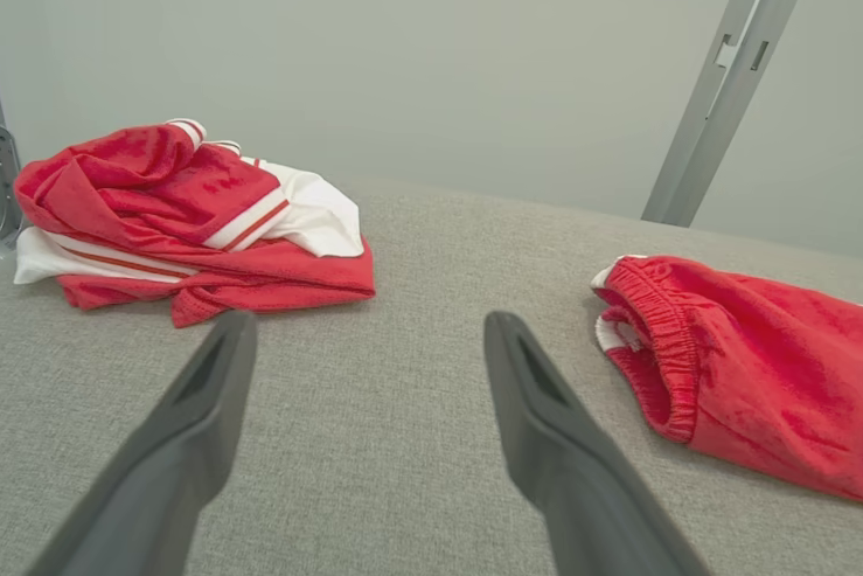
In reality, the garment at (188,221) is 115 mm wide.
